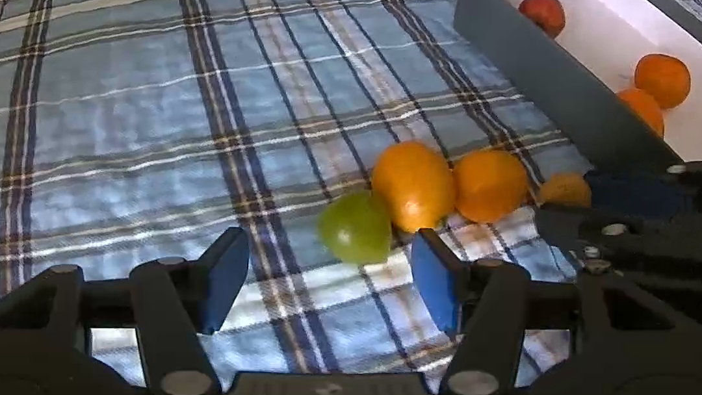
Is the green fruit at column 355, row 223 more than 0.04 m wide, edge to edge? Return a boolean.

False

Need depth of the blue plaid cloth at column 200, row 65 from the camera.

0.254 m.

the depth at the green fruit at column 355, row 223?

0.175 m.

